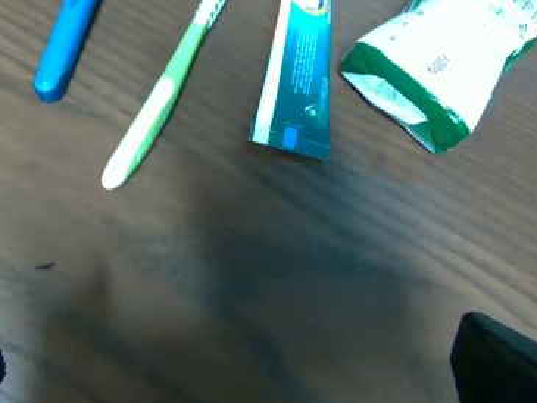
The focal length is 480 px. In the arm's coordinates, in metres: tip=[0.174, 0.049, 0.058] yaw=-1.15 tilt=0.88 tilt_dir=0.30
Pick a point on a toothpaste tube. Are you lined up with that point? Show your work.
Toothpaste tube: pixel (292, 121)
Going straight down, the gripper lands at: (180, 356)
Offset right in the image ≈ 0.041 m
Offset up in the image ≈ 0.088 m
Image right, in the arm's axes = (cos(yaw), sin(yaw)) = (cos(-1.15), sin(-1.15)) = (0.408, -0.913)
Image up, in the arm's axes = (-sin(yaw), cos(yaw)) = (0.913, 0.408)
Move = offset right × image right + offset up × image up = 0.041 × (0.408, -0.913) + 0.088 × (0.913, 0.408) = (0.097, -0.002) m
New position = tip + move = (0.174, 0.049) + (0.097, -0.002) = (0.271, 0.047) m
Distance to move = √(0.097² + (-0.002)²) = 0.097 m
Lined up (within 0.02 m)? 0.097 ≥ 0.02, so no
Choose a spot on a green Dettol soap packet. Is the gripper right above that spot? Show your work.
Green Dettol soap packet: pixel (425, 65)
Going straight down, the gripper lands at: (180, 356)
Offset right in the image ≈ 0.088 m
Offset up in the image ≈ 0.103 m
Image right, in the arm's axes = (cos(yaw), sin(yaw)) = (cos(-1.15), sin(-1.15)) = (0.408, -0.913)
Image up, in the arm's axes = (-sin(yaw), cos(yaw)) = (0.913, 0.408)
Move = offset right × image right + offset up × image up = 0.088 × (0.408, -0.913) + 0.103 × (0.913, 0.408) = (0.130, -0.038) m
New position = tip + move = (0.174, 0.049) + (0.130, -0.038) = (0.304, 0.011) m
Distance to move = √(0.130² + (-0.038)²) = 0.135 m
Lined up (within 0.02 m)? 0.135 ≥ 0.02, so no
